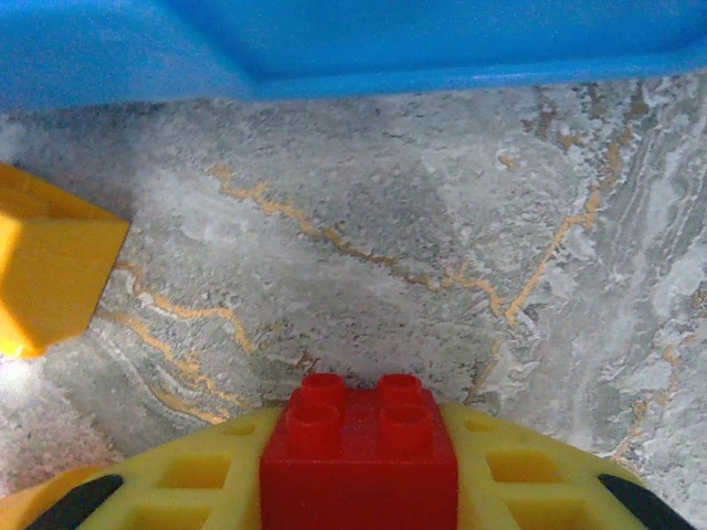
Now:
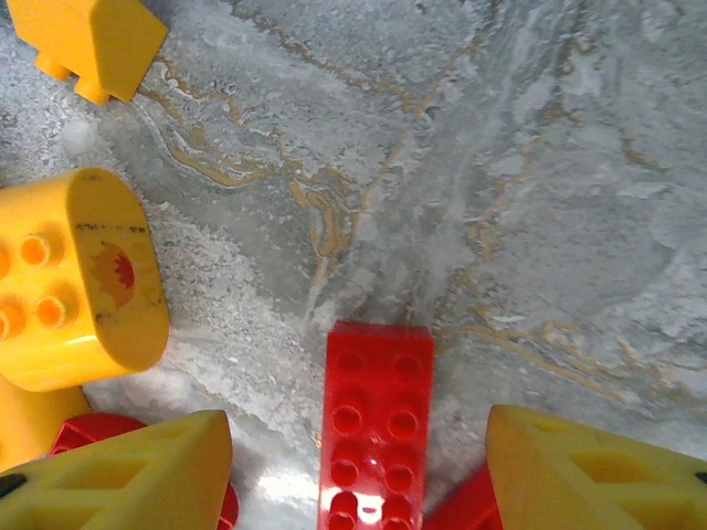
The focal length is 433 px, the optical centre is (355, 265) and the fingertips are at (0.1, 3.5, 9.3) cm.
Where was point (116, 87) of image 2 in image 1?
[58, 336]
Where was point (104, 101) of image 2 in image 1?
[44, 351]
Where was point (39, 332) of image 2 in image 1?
out of view
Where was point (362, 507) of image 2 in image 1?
out of view
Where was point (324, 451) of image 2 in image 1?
out of view
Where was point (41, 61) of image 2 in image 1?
out of view
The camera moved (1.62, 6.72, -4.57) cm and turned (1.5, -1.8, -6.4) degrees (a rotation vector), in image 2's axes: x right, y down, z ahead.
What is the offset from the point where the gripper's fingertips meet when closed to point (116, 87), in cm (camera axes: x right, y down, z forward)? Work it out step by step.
Same point in image 1: (58, 336)
Lens distortion: small
Without the rotation = (58, 336) rotated by (-1.5, 1.8, 6.4) degrees = (70, 314)
Shift in y = 314 - 87 = 227 px
Pixels from centre = 314 - 265 = 49 px
Depth = (focal length * move down - pixels from centre * move ahead) / shift = (433 * 6.72 - 49 * (-4.57)) / 227 = (2909.76 - (-223.93)) / 227 = 3133.69 / 227 = 13.8 cm
Right of the camera = (x - centre x) * depth / focal length = (116 - 355) * 13.8 / 433 = -7.6 cm
Down from the camera = (y - centre y) * depth / focal length = (87 - 265) * 13.8 / 433 = -5.7 cm
From the fingertips = (right, down, depth) - fingertips = (-7.6, -5.7, 13.8) - (0.1, 3.5, 9.3) = (-7.7, -9.2, 4.5) cm
Between the fingers? no
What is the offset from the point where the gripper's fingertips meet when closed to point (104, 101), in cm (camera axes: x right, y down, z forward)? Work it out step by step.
Same point in image 1: (44, 351)
Lens distortion: small
Without the rotation = (44, 351) rotated by (-1.5, 1.8, 6.4) degrees = (55, 327)
Shift in y = 327 - 101 = 226 px
Pixels from centre = 327 - 265 = 62 px
Depth = (focal length * move down - pixels from centre * move ahead) / shift = (433 * 6.72 - 62 * (-4.57)) / 226 = (2909.76 - (-283.34)) / 226 = 3193.1 / 226 = 14.1 cm
Right of the camera = (x - centre x) * depth / focal length = (104 - 355) * 14.1 / 433 = -8.2 cm
Down from the camera = (y - centre y) * depth / focal length = (101 - 265) * 14.1 / 433 = -5.3 cm
From the fingertips = (right, down, depth) - fingertips = (-8.2, -5.3, 14.1) - (0.1, 3.5, 9.3) = (-8.3, -8.8, 4.8) cm
Between the fingers? no
